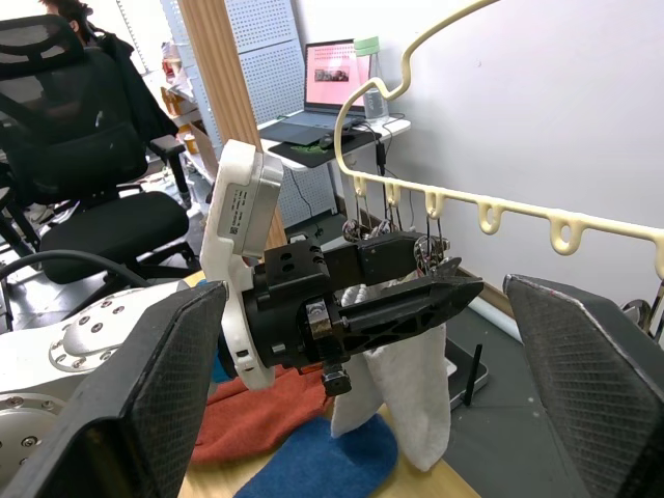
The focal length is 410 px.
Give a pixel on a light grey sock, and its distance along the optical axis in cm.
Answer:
[400,390], 31.9 cm

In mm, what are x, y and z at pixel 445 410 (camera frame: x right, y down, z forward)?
(94, 139, 341)

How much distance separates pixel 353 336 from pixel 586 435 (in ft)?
0.420

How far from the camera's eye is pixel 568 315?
0.079 m

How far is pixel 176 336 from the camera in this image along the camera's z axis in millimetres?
74

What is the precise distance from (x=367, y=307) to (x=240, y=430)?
0.869 feet

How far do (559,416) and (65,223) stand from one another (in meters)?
1.677

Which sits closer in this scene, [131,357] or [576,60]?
[131,357]

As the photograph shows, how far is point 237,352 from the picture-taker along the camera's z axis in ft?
0.621

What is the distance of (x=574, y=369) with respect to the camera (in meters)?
0.078

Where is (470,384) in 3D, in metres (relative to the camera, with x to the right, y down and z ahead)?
(0.326, 0.330, 0.964)

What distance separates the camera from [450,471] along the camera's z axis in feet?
1.142

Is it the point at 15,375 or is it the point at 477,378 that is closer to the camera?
the point at 15,375

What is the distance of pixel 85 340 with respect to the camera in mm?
189

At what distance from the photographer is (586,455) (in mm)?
73

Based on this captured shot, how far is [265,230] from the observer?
187 mm

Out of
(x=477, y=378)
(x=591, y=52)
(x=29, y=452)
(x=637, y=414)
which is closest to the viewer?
(x=637, y=414)

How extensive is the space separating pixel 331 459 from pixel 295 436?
0.044 metres
